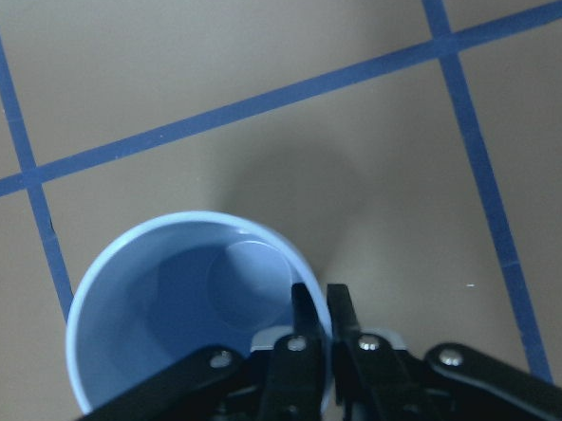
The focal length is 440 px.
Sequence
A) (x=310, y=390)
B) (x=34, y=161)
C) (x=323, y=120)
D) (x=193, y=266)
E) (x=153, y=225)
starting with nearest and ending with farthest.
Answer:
(x=310, y=390)
(x=153, y=225)
(x=193, y=266)
(x=323, y=120)
(x=34, y=161)

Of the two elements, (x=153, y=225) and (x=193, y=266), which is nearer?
(x=153, y=225)

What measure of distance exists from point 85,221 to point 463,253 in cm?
20.5

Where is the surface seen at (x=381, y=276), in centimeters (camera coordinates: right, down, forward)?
(5.3, 3.5, 23.3)

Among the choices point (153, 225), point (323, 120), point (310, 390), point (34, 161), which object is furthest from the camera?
point (34, 161)

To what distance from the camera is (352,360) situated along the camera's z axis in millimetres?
111

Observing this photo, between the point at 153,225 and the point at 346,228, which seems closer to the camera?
the point at 153,225

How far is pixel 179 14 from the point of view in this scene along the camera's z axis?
236mm

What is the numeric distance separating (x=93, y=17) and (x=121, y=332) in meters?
0.174

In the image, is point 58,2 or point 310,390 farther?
point 58,2

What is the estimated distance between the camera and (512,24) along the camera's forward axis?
0.216 metres

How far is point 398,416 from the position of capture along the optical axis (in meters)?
0.082

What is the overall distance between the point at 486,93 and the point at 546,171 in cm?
4.9

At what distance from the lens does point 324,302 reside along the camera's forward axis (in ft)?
0.451

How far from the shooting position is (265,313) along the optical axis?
0.222 m

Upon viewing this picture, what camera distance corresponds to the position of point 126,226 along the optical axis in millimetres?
248

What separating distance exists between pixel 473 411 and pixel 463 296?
137 mm

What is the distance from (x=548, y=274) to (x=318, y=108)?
5.68 inches

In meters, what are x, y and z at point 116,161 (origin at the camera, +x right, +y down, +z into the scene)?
(-0.091, -0.027, 0.246)

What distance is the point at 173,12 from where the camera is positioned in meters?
0.236

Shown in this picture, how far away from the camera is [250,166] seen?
23.7 centimetres

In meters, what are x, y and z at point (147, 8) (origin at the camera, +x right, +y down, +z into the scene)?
(-0.071, -0.109, 0.238)
